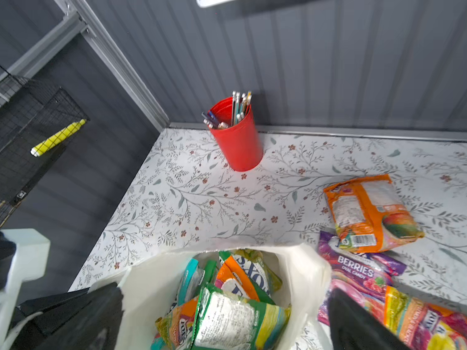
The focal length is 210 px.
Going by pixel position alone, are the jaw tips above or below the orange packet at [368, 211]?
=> Below.
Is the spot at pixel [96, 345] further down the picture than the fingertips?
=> Yes.
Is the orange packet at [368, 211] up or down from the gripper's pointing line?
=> Down.
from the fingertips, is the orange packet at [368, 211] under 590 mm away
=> Yes.
